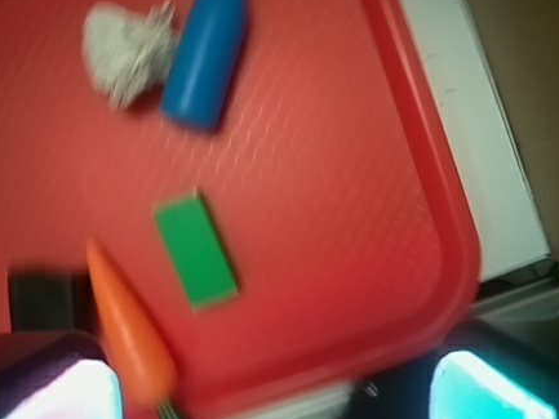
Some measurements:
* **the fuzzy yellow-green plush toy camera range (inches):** can't see any fuzzy yellow-green plush toy
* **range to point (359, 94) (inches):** 10.3
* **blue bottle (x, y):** (205, 52)
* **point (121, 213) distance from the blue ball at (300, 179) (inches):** no blue ball visible
